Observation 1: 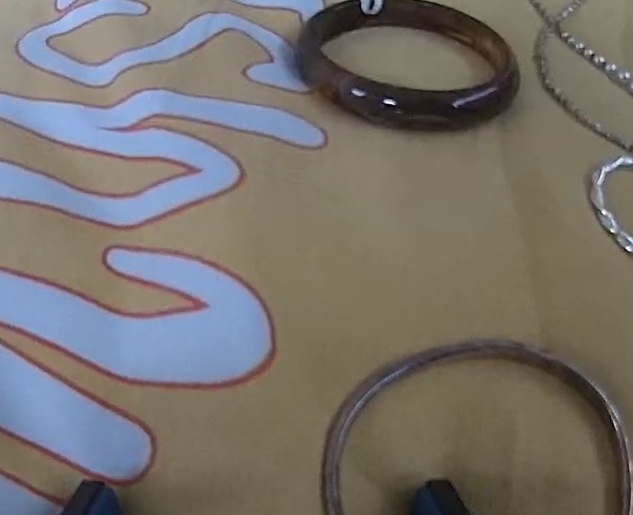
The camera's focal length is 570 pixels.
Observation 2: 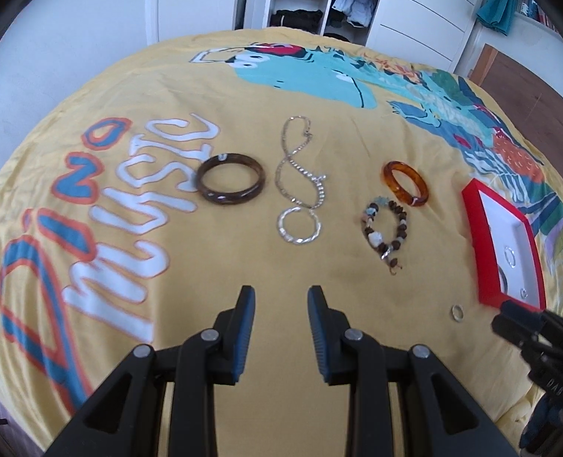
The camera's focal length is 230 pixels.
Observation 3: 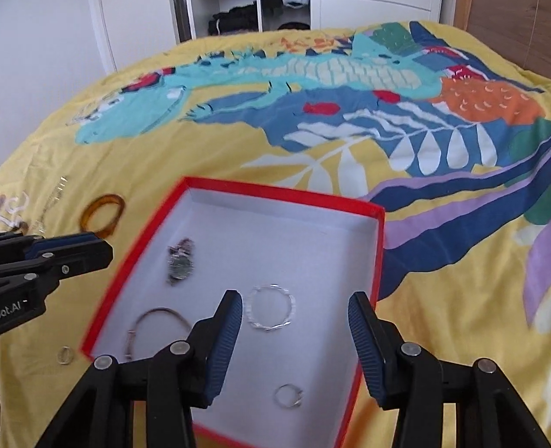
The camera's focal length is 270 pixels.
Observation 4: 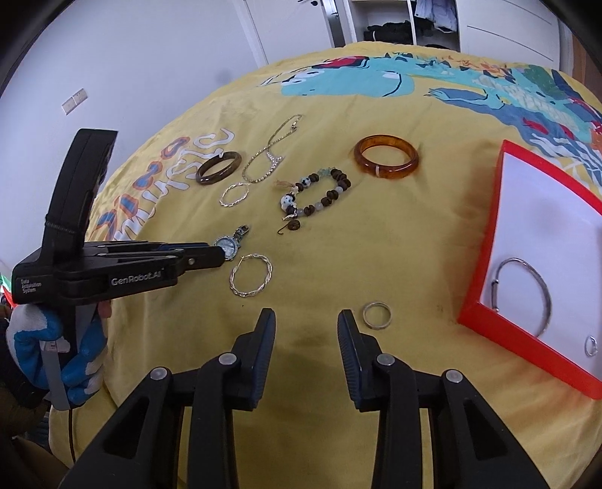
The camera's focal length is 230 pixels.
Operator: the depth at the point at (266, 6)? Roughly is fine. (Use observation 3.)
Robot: The depth is 1.17 m.
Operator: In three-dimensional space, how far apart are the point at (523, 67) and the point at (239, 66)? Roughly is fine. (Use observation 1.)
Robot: Roughly 0.10 m in a straight line.
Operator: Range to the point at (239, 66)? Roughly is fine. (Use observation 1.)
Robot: Roughly 0.17 m.
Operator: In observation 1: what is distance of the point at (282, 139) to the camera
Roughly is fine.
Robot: About 0.15 m.
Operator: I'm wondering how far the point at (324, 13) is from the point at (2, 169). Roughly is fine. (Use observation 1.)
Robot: Best guess: 0.12 m.
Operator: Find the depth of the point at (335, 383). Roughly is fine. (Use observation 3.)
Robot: I'd say 0.16 m.
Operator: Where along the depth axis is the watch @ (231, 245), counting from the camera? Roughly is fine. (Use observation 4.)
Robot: About 0.21 m.
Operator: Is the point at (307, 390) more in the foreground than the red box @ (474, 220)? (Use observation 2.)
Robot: Yes
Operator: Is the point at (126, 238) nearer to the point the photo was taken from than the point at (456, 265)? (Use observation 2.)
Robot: Yes
